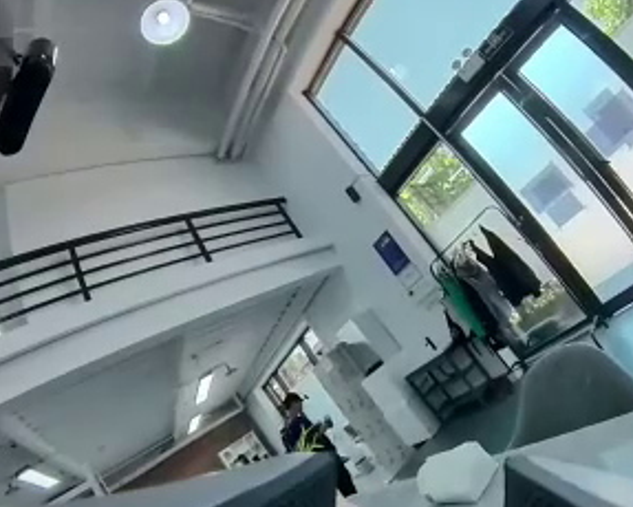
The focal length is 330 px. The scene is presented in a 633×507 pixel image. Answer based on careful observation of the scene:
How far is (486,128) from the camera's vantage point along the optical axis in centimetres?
307.2

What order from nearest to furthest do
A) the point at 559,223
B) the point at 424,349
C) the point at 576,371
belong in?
1. the point at 576,371
2. the point at 559,223
3. the point at 424,349

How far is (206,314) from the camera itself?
3407 mm

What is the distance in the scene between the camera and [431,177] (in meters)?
3.661

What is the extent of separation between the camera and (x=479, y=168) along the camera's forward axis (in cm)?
316.4

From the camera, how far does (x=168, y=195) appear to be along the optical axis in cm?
456.4

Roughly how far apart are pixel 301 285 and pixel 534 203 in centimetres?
299.2

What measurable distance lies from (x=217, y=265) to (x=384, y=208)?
197.5cm

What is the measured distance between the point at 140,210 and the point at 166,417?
3.936m

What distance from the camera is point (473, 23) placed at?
2929 mm

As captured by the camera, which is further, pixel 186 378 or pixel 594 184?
pixel 186 378

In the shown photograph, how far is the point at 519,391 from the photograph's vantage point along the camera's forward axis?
262.1cm

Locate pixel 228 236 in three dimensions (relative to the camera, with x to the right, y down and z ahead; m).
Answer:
(-1.133, -0.218, 4.442)

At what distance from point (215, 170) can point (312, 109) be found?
1724 mm

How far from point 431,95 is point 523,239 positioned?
6.350 ft

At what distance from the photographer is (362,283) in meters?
4.359

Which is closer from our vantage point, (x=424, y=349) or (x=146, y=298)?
(x=146, y=298)

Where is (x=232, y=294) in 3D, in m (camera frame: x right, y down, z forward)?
(-0.905, 0.423, 3.670)

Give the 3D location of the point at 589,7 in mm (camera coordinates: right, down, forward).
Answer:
(2239, -2380, 2033)

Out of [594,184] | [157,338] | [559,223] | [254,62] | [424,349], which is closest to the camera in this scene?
[594,184]

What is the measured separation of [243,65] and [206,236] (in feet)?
9.168

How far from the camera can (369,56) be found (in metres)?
4.001

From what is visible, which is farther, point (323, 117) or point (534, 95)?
point (323, 117)
